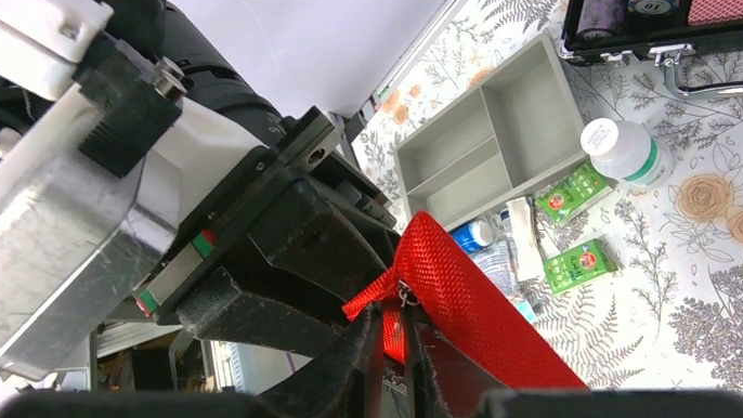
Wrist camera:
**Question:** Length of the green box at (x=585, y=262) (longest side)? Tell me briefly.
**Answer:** Roughly 5.8 centimetres at its longest.

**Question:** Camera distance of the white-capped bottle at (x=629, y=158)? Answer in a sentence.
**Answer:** That's 35.6 centimetres.

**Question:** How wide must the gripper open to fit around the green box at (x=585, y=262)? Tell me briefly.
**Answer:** Around 3.4 centimetres across.

